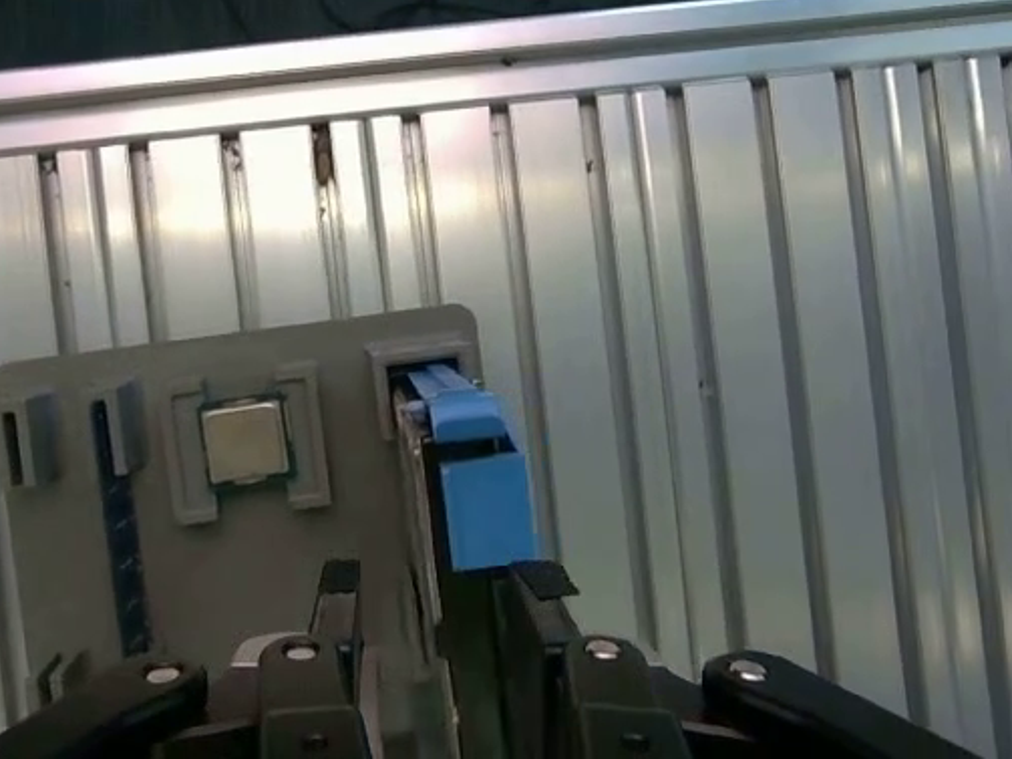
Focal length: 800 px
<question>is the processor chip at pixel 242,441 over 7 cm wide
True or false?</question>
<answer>false</answer>
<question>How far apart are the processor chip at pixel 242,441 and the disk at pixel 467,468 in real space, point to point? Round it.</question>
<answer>6 in</answer>
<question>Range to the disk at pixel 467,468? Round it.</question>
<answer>7 in</answer>
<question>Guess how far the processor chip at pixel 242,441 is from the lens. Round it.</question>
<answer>13 in</answer>
